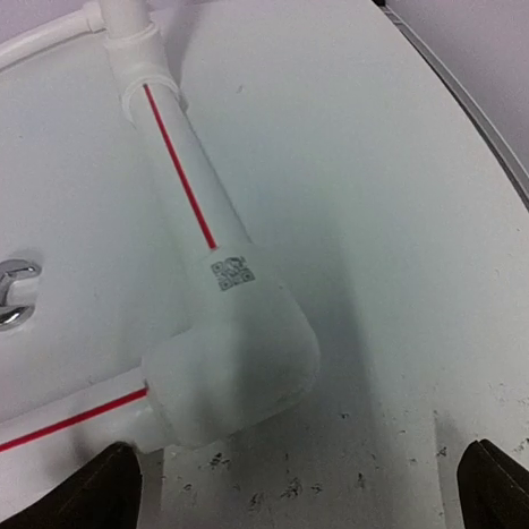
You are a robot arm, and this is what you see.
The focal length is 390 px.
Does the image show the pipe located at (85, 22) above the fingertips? Yes.
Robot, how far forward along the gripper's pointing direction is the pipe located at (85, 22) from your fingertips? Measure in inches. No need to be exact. Moving straight along its axis, the tool tip reaches the level of the pipe located at (85, 22) after 12 inches.
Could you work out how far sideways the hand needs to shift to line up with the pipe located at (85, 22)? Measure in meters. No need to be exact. To line the gripper up with the pipe located at (85, 22), it needs to move 0.21 meters to the left.
